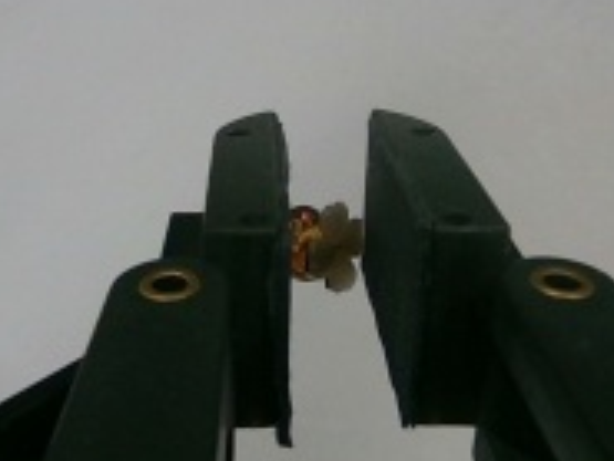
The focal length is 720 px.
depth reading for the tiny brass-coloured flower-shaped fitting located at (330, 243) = 4.1 inches
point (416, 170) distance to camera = 3.6 inches
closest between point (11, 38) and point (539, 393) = Point (539, 393)
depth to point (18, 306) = 9.6 inches
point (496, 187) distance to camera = 10.1 inches
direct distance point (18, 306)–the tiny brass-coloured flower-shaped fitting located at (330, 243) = 6.9 inches
